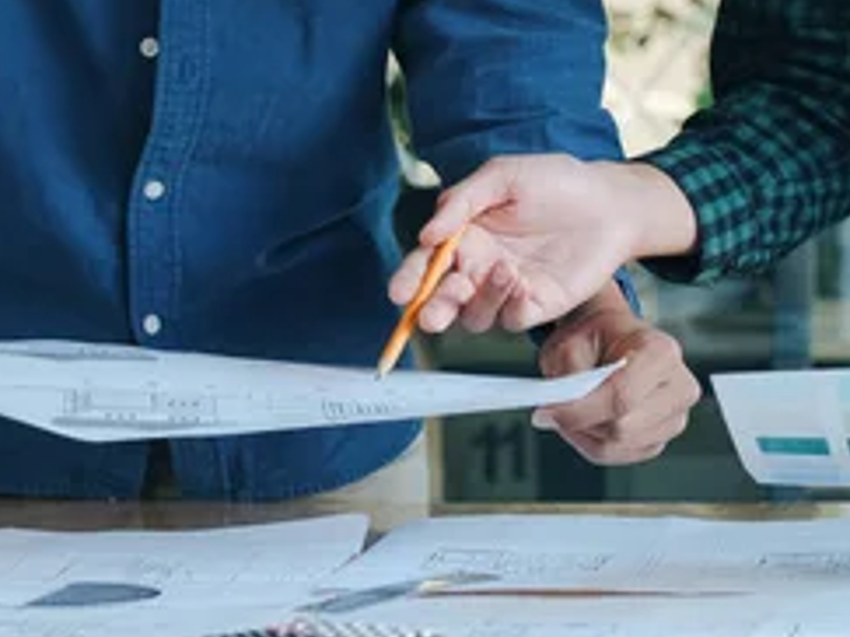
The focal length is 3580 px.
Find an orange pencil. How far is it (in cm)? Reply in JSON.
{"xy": [414, 306], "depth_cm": 188.4}
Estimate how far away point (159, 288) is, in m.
2.094
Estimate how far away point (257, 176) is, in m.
2.098
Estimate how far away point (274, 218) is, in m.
2.107
